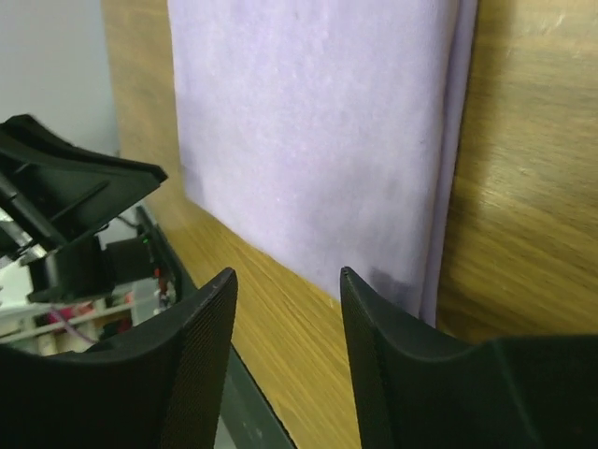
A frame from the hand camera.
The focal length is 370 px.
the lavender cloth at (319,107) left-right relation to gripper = right
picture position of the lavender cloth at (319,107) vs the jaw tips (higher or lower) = higher
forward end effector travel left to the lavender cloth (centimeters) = 6.6
